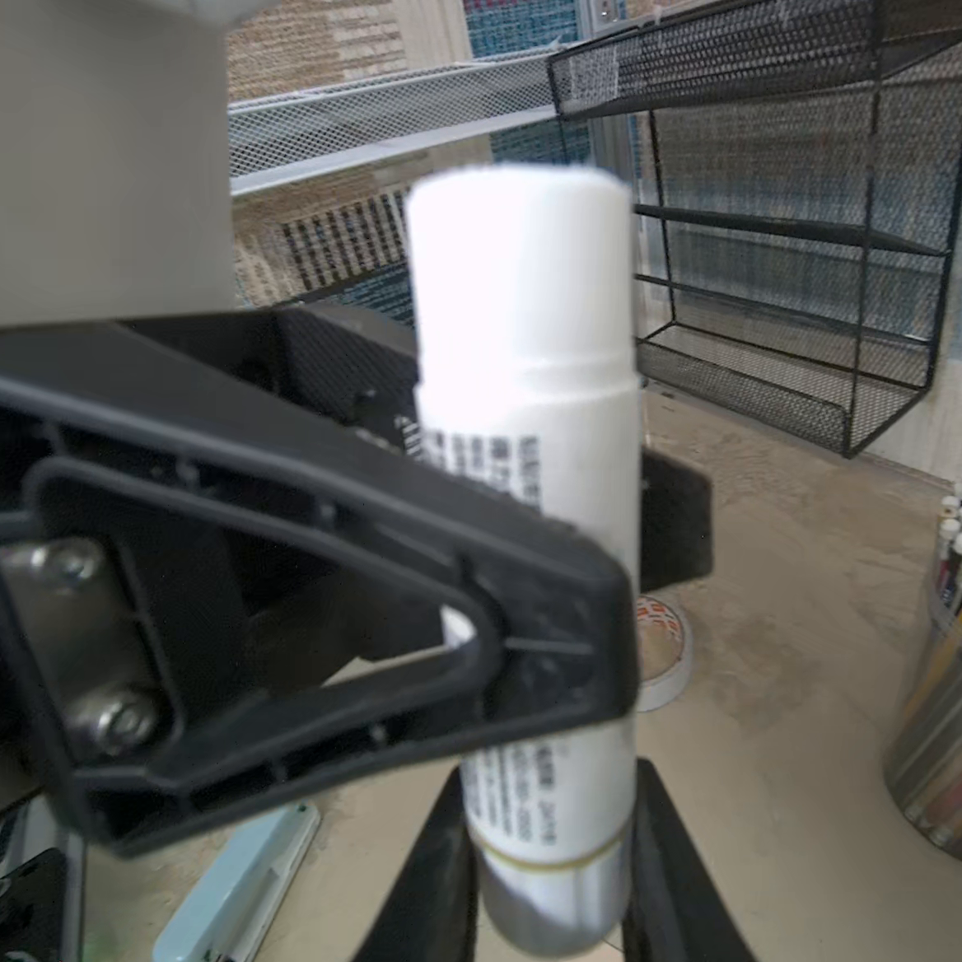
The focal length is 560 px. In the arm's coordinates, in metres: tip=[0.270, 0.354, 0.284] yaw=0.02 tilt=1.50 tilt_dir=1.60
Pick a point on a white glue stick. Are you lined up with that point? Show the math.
White glue stick: at (530, 424)
Going straight down, the gripper lands at: (543, 800)
Offset right in the picture ≈ 0.011 m (measured in the arm's xy plane; from this camera angle, the point appears left of the landing spot)
Offset up in the picture ≈ -0.007 m (measured in the arm's xy plane; from this camera angle, the point appears above the landing spot)
Picture right, in the arm's axes = (cos(yaw), sin(yaw)) = (cos(0.02), sin(0.02)) = (1.000, 0.020)
Picture up, in the arm's axes = (-sin(yaw), cos(yaw)) = (-0.020, 1.000)
Move = offset right · picture right + offset up · picture up = 0.011 · (1.000, 0.020) + (-0.007) · (-0.020, 1.000) = (0.011, -0.007) m
New position = tip + move = (0.270, 0.354) + (0.011, -0.007) = (0.281, 0.347) m
Distance to move = √(0.011² + (-0.007)²) = 0.013 m
Lined up (within 0.02 m)? 0.013 < 0.02, so yes
